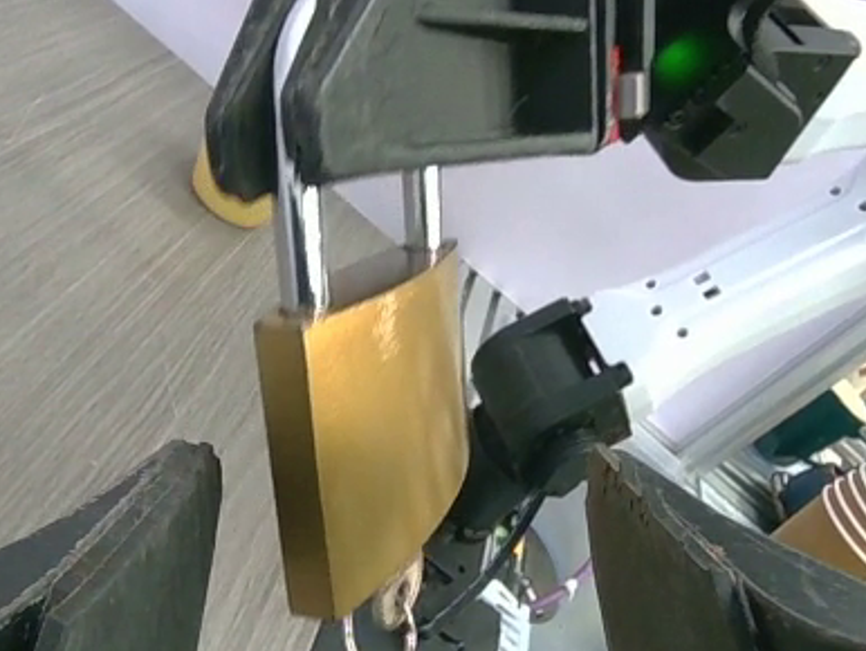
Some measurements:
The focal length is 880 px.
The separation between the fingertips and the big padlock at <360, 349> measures 26 millimeters.
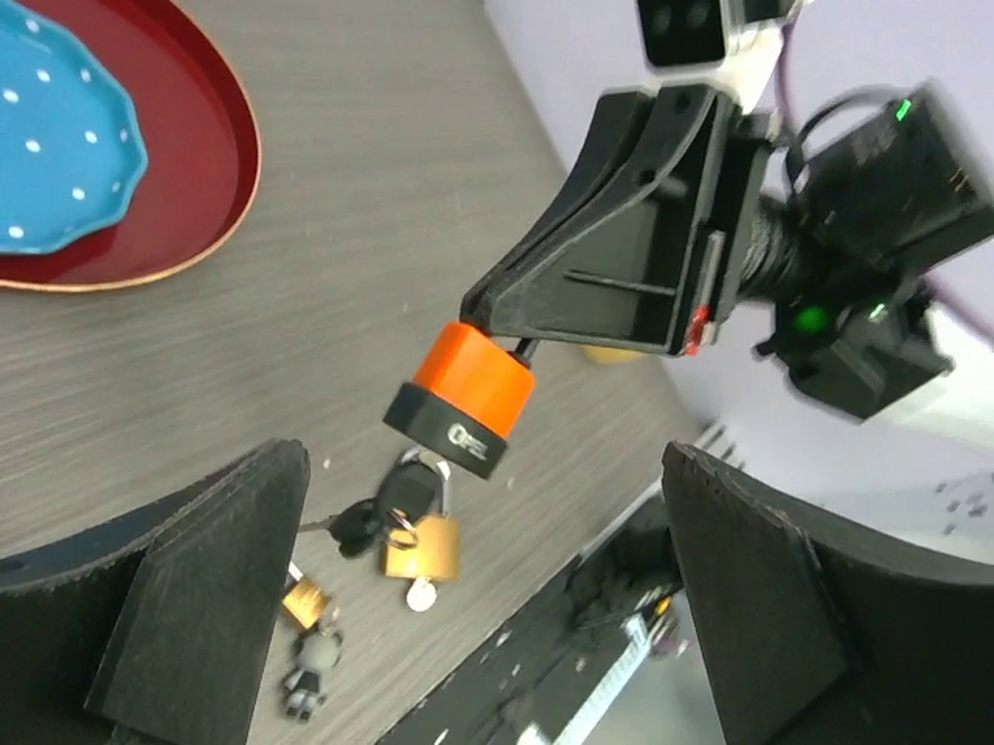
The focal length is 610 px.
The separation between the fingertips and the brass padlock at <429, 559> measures 355 millimeters.
